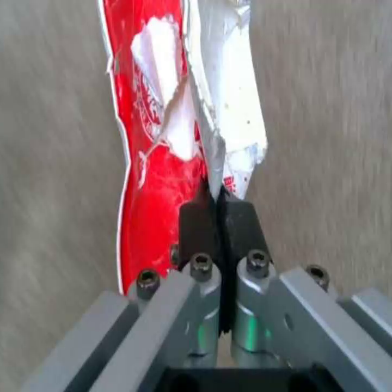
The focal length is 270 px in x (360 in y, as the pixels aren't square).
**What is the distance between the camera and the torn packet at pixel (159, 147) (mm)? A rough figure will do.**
146

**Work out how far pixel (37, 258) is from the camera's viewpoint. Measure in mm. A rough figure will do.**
252

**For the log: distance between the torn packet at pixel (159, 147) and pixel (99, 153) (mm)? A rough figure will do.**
156

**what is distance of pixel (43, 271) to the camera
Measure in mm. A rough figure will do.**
249

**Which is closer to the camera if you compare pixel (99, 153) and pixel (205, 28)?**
pixel (205, 28)

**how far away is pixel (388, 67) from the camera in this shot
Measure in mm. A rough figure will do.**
297

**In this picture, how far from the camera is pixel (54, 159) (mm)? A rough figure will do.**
279

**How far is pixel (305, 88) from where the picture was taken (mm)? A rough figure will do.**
292

